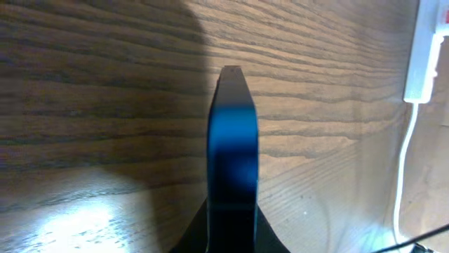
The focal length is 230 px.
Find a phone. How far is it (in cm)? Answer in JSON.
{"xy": [233, 140], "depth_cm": 5.7}
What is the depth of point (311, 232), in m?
0.236
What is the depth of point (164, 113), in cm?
11.0
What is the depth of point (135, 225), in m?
0.109
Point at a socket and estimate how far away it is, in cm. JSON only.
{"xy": [426, 57], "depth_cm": 34.5}
